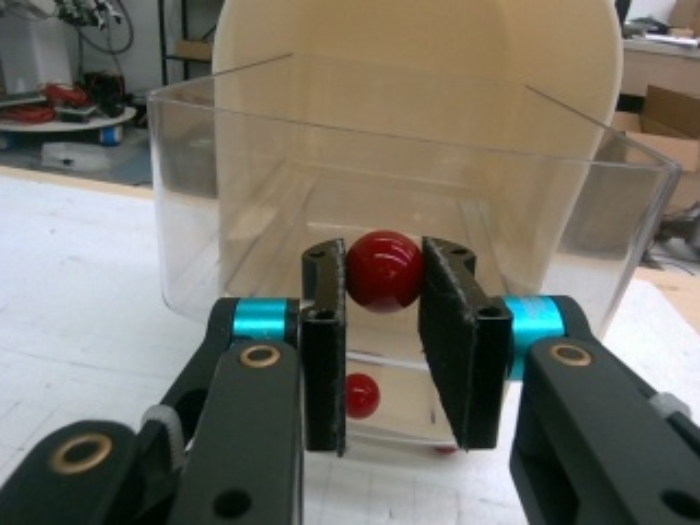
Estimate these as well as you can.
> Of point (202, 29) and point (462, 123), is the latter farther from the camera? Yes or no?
no
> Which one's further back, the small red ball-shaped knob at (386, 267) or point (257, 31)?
point (257, 31)
